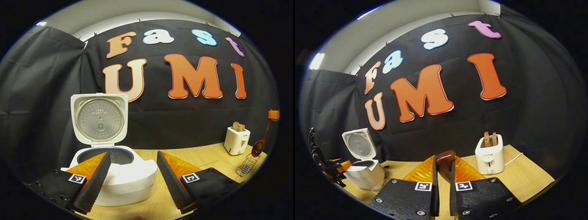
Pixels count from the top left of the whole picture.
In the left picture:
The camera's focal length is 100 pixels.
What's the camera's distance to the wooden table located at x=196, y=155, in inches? 19.0 in
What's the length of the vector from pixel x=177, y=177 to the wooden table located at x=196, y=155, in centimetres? 55.6 cm
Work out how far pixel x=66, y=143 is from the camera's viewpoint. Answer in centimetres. 50.9 cm
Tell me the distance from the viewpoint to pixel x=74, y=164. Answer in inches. 7.4 in
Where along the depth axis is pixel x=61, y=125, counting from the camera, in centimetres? 51.3 cm
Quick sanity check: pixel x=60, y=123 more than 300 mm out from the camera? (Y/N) Y
